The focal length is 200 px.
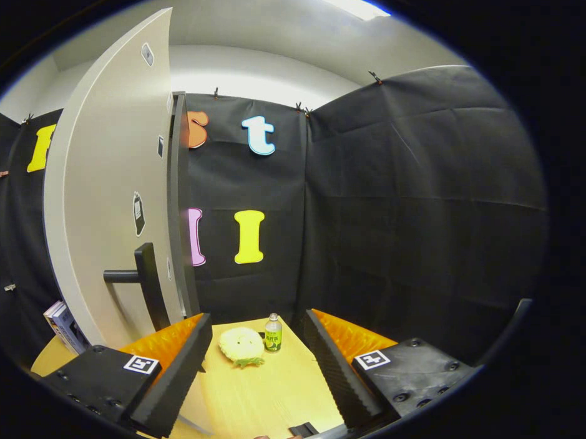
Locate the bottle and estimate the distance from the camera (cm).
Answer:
[273, 333], 62.5 cm

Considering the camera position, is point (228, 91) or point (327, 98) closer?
point (228, 91)

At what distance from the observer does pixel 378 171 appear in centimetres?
79.6

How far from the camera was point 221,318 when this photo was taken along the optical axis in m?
1.006

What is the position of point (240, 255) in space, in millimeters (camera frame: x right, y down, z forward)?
(-271, 220, 1029)

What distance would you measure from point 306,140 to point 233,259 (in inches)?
35.14

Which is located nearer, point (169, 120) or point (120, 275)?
point (120, 275)

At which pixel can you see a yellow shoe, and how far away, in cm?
(241,347), 57.7 cm

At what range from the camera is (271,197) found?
108.1cm

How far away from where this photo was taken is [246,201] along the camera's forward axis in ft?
3.361

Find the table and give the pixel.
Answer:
[251, 401]

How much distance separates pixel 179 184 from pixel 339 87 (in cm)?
163.7

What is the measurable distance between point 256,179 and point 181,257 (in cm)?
73.3

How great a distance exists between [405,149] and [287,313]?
120.6 cm

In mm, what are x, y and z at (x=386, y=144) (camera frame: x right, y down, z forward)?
(404, -353, 742)

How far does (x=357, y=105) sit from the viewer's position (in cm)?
81.6

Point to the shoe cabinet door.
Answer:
[113,202]

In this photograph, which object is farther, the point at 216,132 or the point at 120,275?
the point at 216,132

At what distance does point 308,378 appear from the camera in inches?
19.03

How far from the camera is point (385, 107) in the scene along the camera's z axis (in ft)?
2.281

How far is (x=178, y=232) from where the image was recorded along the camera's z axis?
0.384 meters
